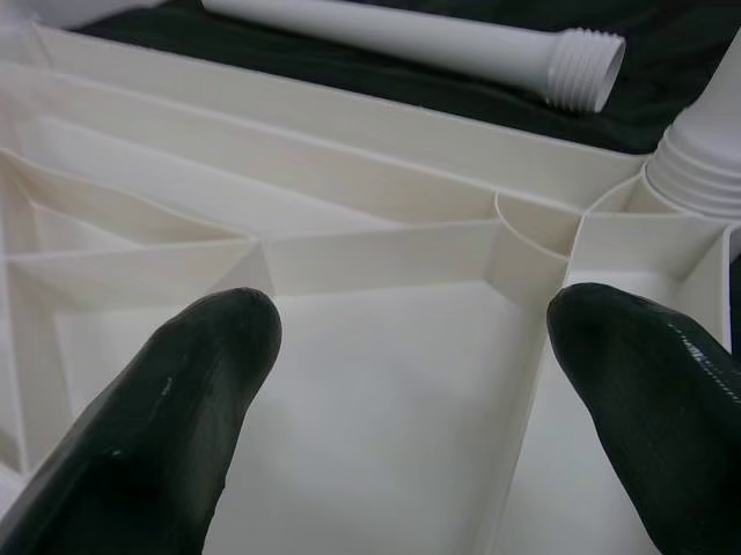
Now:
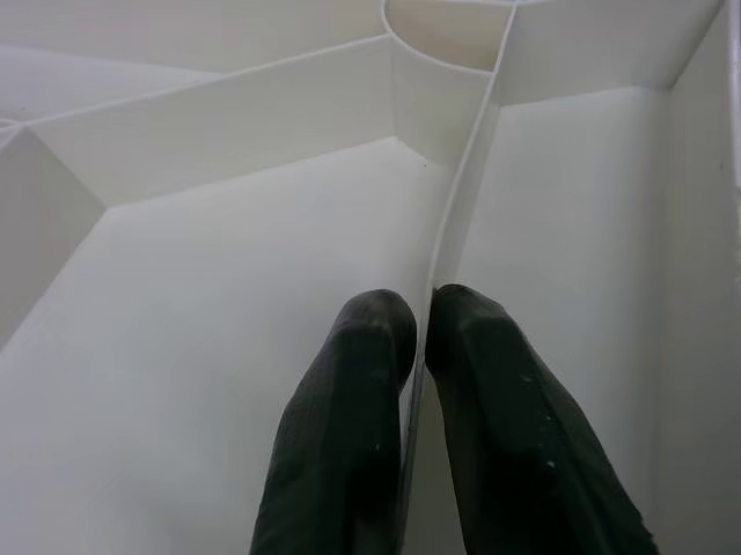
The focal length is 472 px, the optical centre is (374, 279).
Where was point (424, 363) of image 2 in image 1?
on the gripper
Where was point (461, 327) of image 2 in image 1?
on the gripper
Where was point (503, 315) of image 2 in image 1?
on the gripper
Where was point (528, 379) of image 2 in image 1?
on the gripper
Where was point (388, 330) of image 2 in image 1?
on the gripper
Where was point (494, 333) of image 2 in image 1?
on the gripper
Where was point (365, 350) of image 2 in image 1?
on the gripper
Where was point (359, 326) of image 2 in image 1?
on the gripper
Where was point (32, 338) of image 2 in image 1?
out of view
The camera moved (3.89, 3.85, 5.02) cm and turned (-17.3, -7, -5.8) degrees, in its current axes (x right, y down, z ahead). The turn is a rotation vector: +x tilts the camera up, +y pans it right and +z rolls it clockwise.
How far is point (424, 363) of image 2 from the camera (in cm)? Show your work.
Match in image 1: it moves with the camera, so can't triangulate
Depth ≈ 9.3 cm
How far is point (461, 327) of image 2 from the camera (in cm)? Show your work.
Match in image 1: it moves with the camera, so can't triangulate
Depth ≈ 7.5 cm
